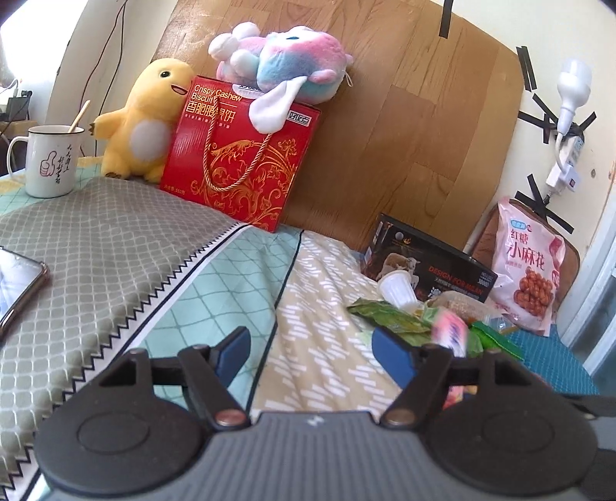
The segment joining the surface at 205,170 and the surface at 145,88 has a length of 176 millimetres.
In the depth comparison of the surface at 218,479 and the surface at 357,297, the closer one is the surface at 218,479.
The estimated depth of the surface at 420,241 from the camera is 374 millimetres.
Between the surface at 243,234 and the surface at 224,291, the lens is nearest to the surface at 224,291.
The estimated depth of the surface at 205,170 from the camera is 387 millimetres.
